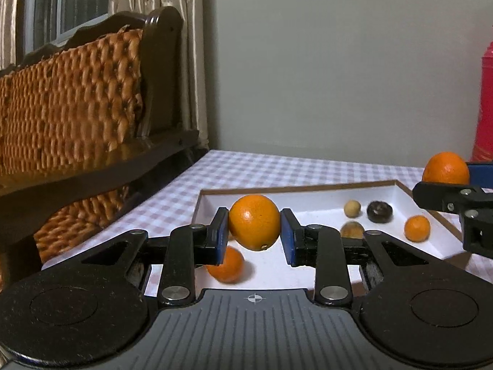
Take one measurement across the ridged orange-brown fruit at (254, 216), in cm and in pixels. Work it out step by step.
True size ~ 3.0 cm
Opposite edges: (254, 194), (254, 250)
Apparent size = 250 - 194 = 56 px
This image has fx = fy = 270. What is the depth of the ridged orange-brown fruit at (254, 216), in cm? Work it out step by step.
Distance = focal length * true size / apparent size = 270 * 3.0 / 56 = 14.5 cm
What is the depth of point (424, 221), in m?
0.311
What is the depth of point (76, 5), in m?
1.053
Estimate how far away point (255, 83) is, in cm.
70.6
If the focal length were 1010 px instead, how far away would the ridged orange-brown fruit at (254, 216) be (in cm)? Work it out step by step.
Distance = focal length * true size / apparent size = 1010 * 3.0 / 56 = 54.1 cm
